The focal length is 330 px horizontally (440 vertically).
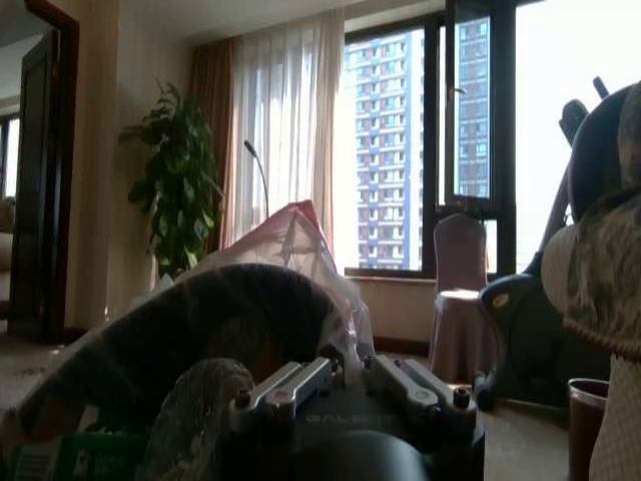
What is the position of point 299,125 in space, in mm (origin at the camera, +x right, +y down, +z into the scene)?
(-220, -883, 3162)

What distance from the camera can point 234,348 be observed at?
0.237 meters

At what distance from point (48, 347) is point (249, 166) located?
6.690 feet

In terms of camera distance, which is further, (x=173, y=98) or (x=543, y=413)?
(x=173, y=98)

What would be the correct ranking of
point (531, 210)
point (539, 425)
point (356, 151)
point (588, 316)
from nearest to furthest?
1. point (588, 316)
2. point (539, 425)
3. point (531, 210)
4. point (356, 151)

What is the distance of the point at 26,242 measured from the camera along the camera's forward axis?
9.406ft

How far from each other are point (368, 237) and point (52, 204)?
271.1 centimetres

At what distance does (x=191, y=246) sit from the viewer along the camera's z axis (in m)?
2.683

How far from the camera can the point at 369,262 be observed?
120.06 inches

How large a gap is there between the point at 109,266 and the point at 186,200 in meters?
0.761

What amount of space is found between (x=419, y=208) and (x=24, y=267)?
11.561ft

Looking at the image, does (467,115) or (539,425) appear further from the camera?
(467,115)

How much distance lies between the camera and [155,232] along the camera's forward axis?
8.703 feet

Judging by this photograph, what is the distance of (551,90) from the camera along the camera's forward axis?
2.590 metres

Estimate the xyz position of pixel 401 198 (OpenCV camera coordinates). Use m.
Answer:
(0.717, -0.331, 2.976)

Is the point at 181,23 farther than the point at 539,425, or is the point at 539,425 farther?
the point at 181,23

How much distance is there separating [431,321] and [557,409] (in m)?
1.072

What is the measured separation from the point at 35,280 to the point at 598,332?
143.65 inches

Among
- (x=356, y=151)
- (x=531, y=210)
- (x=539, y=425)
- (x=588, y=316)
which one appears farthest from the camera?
(x=356, y=151)

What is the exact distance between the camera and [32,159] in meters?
2.880

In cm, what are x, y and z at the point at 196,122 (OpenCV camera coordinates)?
(-103.5, -76.8, 267.5)

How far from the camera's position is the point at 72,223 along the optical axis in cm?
277.9

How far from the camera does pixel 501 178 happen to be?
2659mm
